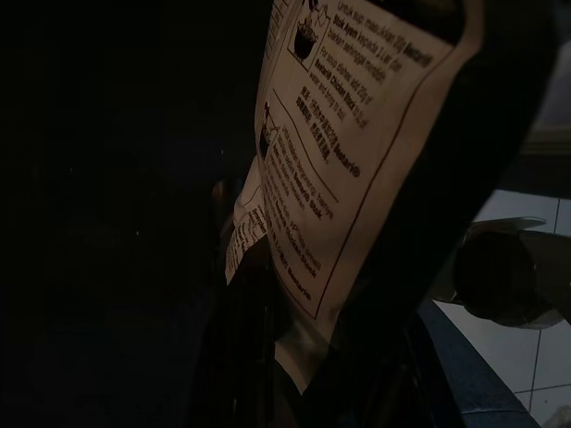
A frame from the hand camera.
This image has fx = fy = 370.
Seen from the camera, the point at (291, 136) lies at a depth of 2.8 in.
Seen from the camera, the point at (293, 340) lies at a depth of 3.2 in.
The camera depth at the point at (238, 270) is 3.3 in.
By my estimate, the point at (354, 140) is 2.3 in from the camera.
Measured point to point, the point at (329, 216) and the point at (291, 136) are 0.8 in apart.
Measured from the camera, the point at (329, 216) is 2.4 in away.
The point at (297, 100) lies at roughly 2.8 in from the camera.
